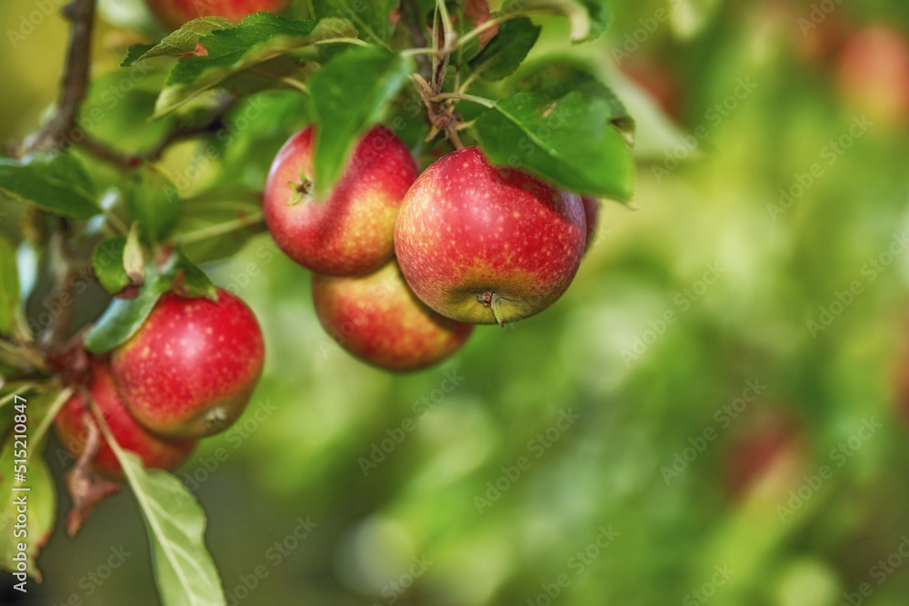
### Before I do anything, I need to know how wide the apple at (487, 240) is. Measure in meters.
About 0.067 m.

### Need the apple cluster at (422, 245)'s length. Measure in meters.
About 0.121 m.

